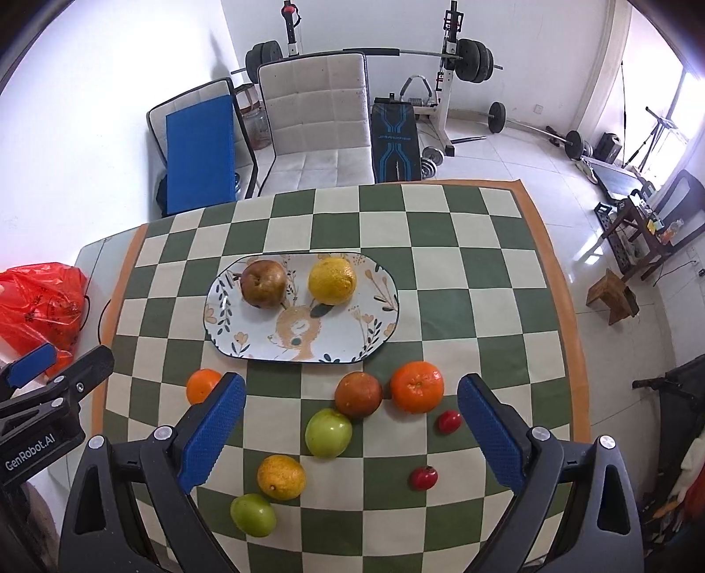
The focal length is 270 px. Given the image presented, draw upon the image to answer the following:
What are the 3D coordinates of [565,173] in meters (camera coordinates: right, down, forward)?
(1.802, -1.058, 1.552)

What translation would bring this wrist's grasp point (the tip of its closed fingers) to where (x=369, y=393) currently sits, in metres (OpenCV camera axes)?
(0.019, 0.067, 0.156)

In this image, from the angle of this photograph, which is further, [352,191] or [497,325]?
[352,191]

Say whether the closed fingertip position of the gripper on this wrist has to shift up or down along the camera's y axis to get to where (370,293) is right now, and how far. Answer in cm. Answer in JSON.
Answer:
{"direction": "up", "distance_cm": 4.4}

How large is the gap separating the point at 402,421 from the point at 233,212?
46.6cm

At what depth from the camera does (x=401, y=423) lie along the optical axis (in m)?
0.311

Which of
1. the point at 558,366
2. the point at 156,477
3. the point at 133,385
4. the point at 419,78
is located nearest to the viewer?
the point at 156,477

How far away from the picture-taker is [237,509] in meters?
0.234

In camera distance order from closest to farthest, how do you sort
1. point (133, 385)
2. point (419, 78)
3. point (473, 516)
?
point (473, 516), point (133, 385), point (419, 78)

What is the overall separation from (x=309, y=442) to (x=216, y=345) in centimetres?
17.9

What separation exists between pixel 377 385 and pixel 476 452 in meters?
0.167

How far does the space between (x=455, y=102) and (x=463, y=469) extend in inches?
96.86

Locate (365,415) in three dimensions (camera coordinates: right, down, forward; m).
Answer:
(0.018, 0.131, 0.287)

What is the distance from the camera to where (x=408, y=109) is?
1494 mm

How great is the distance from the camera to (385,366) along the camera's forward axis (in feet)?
1.127

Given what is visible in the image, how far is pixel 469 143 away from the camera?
165.9cm

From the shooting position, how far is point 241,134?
0.877 meters

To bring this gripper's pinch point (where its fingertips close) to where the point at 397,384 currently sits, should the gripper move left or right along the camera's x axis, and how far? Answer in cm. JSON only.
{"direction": "right", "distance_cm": 5.2}

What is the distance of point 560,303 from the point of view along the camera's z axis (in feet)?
1.171

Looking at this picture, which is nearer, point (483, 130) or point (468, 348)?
point (468, 348)

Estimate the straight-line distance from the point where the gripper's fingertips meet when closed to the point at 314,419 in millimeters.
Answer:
191

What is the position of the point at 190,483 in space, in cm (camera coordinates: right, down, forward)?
(-4.7, 5.4, 5.5)

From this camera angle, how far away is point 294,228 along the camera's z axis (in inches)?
17.55

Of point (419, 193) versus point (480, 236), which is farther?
point (419, 193)

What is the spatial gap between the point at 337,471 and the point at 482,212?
480 millimetres

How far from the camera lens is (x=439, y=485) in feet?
0.891

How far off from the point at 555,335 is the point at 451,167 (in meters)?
1.538
